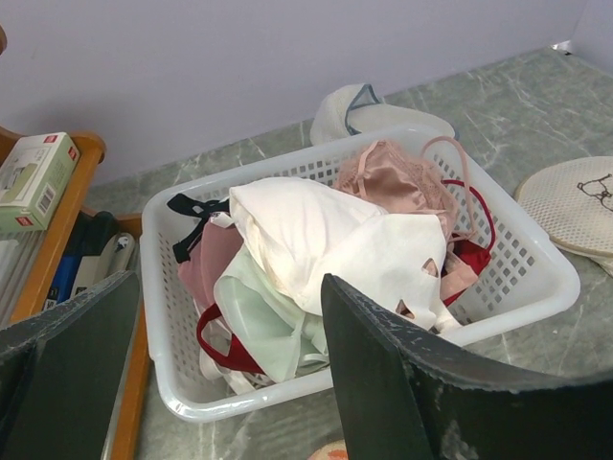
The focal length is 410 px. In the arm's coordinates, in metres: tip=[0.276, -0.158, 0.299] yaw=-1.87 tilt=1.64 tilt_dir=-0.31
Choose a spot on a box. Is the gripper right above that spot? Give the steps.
Box: pixel (17, 205)
Going straight down, the gripper lands: below the picture
Gap right in the picture ≈ -0.215 m
Gap up in the picture ≈ 0.178 m
Picture right, in the arm's axes = (cos(yaw), sin(yaw)) = (cos(-1.87), sin(-1.87)) = (-0.295, -0.956)
Picture up, in the arm's axes = (-sin(yaw), cos(yaw)) = (0.956, -0.295)
Move = gap right × picture right + gap up × picture up = -0.215 × (-0.295, -0.956) + 0.178 × (0.956, -0.295) = (0.234, 0.153) m
Goal = tip + move = (0.276, -0.158) + (0.234, 0.153) = (0.510, -0.005) m
Distance to move = √(0.234² + 0.153²) = 0.280 m
Lined up (within 0.02 m)? 0.280 ≥ 0.02, so no
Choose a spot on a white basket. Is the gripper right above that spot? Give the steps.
White basket: pixel (525, 289)
Going straight down, the gripper lands: below the picture
Gap right in the picture ≈ 0.223 m
Gap up in the picture ≈ 0.121 m
Picture right, in the arm's axes = (cos(yaw), sin(yaw)) = (cos(-1.87), sin(-1.87)) = (-0.295, -0.956)
Picture up, in the arm's axes = (-sin(yaw), cos(yaw)) = (0.956, -0.295)
Move = gap right × picture right + gap up × picture up = 0.223 × (-0.295, -0.956) + 0.121 × (0.956, -0.295) = (0.050, -0.249) m
Goal = tip + move = (0.276, -0.158) + (0.050, -0.249) = (0.326, -0.407) m
Distance to move = √(0.050² + (-0.249)²) = 0.254 m
Lined up (within 0.02 m)? 0.254 ≥ 0.02, so no
